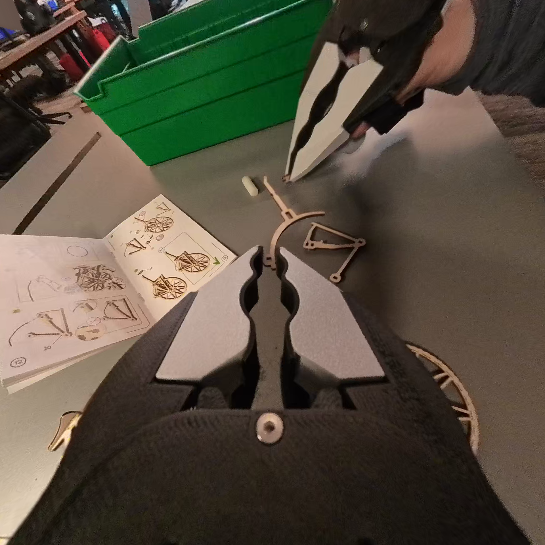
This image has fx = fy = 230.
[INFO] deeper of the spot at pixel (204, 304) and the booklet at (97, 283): The booklet at (97, 283).
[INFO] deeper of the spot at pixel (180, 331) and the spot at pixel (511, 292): The spot at pixel (511, 292).
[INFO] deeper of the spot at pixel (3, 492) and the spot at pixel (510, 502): The spot at pixel (3, 492).
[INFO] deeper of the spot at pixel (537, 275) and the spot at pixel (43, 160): The spot at pixel (43, 160).
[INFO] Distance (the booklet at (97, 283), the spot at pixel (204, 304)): 177 mm.
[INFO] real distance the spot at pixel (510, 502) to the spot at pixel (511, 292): 107 mm.
